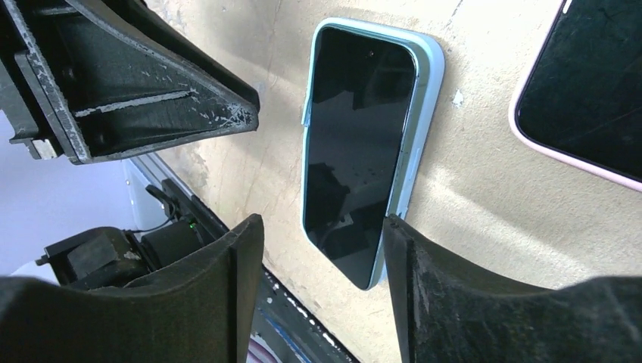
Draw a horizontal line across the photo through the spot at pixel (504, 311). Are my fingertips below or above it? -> above
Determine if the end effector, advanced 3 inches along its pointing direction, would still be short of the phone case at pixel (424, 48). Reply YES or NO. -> NO
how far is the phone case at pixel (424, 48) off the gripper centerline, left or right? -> 1.7 inches right
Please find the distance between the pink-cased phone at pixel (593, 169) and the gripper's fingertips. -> approximately 4.0 inches
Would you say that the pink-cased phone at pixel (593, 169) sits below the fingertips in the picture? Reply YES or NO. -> NO
